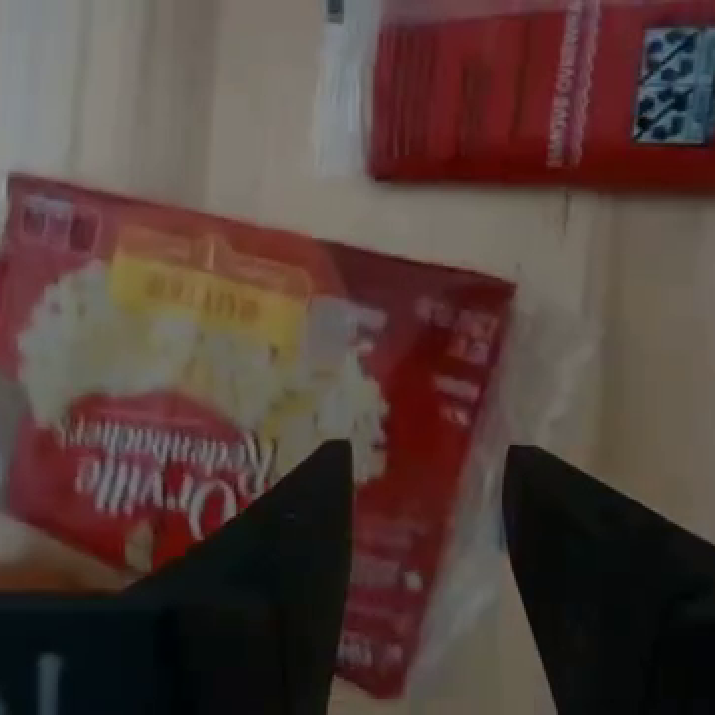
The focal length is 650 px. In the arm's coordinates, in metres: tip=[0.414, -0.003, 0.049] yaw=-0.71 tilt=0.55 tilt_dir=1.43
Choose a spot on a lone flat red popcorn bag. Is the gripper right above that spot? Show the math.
Lone flat red popcorn bag: at (227, 408)
Spot straight below the gripper: (487, 463)
Error right in the image ≈ -0.072 m
Error up in the image ≈ 0.015 m
Image right, in the arm's axes = (cos(yaw), sin(yaw)) = (cos(-0.71), sin(-0.71)) = (0.758, -0.652)
Image up, in the arm's axes = (-sin(yaw), cos(yaw)) = (0.652, 0.758)
Move = error right × image right + error up × image up = -0.072 × (0.758, -0.652) + 0.015 × (0.652, 0.758) = (-0.045, 0.058) m
Target = tip + move = (0.414, -0.003) + (-0.045, 0.058) = (0.369, 0.055) m
Length of the move = √((-0.045)² + 0.058²) = 0.073 m
Lined up (within 0.02 m)? 0.073 ≥ 0.02, so no
